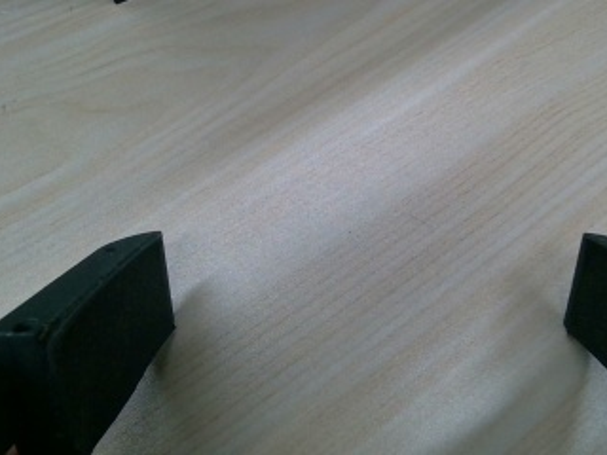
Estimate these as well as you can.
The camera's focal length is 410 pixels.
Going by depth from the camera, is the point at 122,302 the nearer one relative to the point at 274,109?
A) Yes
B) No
A)
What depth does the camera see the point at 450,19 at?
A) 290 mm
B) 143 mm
B)
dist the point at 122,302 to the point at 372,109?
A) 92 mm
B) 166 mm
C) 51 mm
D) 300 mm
A)
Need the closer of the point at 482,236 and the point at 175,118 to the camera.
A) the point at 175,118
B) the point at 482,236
B)
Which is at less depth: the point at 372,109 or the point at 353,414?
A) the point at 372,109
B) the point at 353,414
B)
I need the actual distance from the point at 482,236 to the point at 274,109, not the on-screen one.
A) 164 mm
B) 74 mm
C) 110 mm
B)
